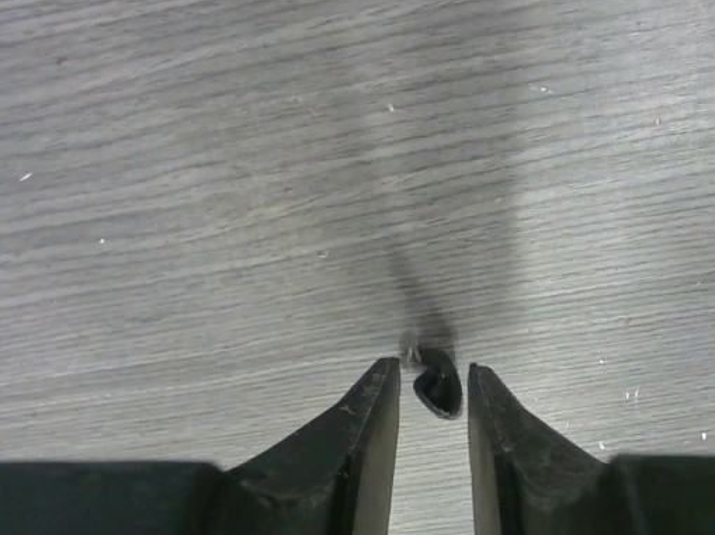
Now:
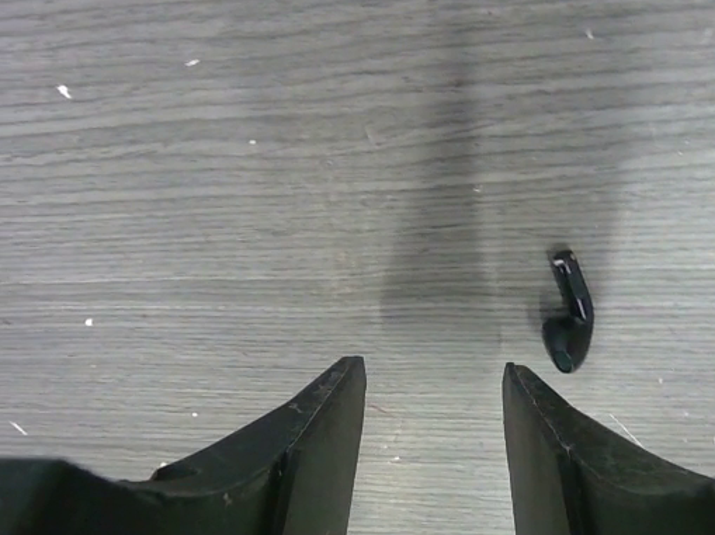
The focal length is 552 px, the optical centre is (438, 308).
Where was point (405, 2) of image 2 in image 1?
[216, 101]
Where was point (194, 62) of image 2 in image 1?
[29, 177]
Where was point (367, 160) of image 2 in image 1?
[216, 244]
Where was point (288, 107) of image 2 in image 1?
[130, 206]
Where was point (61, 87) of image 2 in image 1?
out of view
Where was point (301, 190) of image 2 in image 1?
[160, 278]
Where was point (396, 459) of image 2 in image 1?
hidden
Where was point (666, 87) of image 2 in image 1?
[471, 145]
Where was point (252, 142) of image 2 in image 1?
[103, 242]
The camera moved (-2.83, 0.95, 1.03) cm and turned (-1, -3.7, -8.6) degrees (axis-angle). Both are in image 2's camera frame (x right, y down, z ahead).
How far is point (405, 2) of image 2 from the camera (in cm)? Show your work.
In image 1: (216, 101)
Lens distortion: small
Without the rotation = (216, 101) rotated by (1, 3.7, 8.6) degrees = (288, 67)
Parallax in x = 288 - 405 = -117 px
Pixels from centre = 288 - 438 = -150 px
Depth = (focal length * move right - pixels from centre * move ahead) / parallax = (552 * (-2.83) - (-150) * 1.03) / (-117) = (-1562.16 - (-154.5)) / (-117) = -1407.66 / (-117) = 12.0 cm
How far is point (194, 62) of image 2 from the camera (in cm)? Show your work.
In image 1: (29, 177)
Lens distortion: small
Without the rotation = (29, 177) rotated by (1, 3.7, 8.6) degrees = (103, 118)
Parallax in x = 103 - 194 = -91 px
Pixels from centre = 103 - 438 = -335 px
Depth = (focal length * move right - pixels from centre * move ahead) / parallax = (552 * (-2.83) - (-335) * 1.03) / (-91) = (-1562.16 - (-345.05)) / (-91) = -1217.11 / (-91) = 13.4 cm
